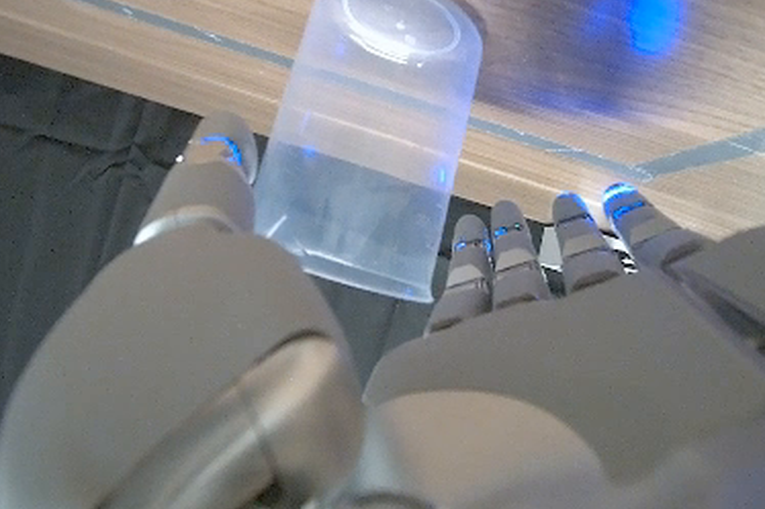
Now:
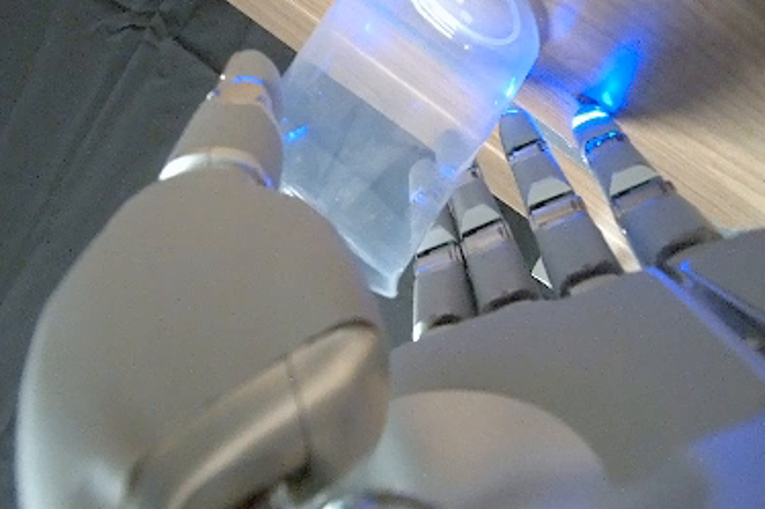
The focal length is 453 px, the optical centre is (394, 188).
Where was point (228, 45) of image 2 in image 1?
hidden
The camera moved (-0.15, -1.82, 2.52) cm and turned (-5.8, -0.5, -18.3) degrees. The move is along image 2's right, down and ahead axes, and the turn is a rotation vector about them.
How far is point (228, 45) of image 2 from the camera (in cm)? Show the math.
In image 1: hidden, so can't triangulate
Depth by eye ≈ 55.3 cm
